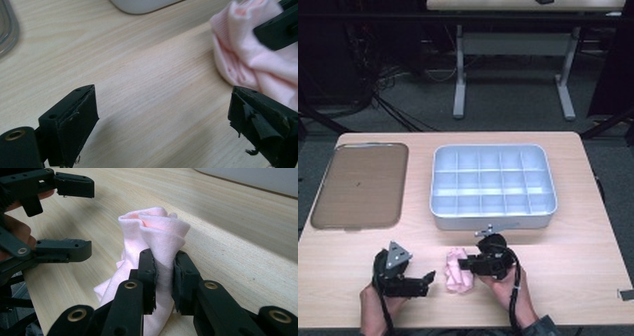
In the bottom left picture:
* **closer to camera (the point at (35, 290) vs the pink cloth near (155, 234)):** The pink cloth near (155, 234).
* **depth of the point at (271, 191):** 4.6 in.
* **depth to the point at (216, 205):** 5.2 in.
* **the point at (220, 258) to the point at (180, 240) depth separation:** 1.4 in.
* **the pink cloth near (155, 234) to the point at (44, 193) dist:** 6.6 in.
* **the point at (44, 193) observed depth:** 6.9 in.
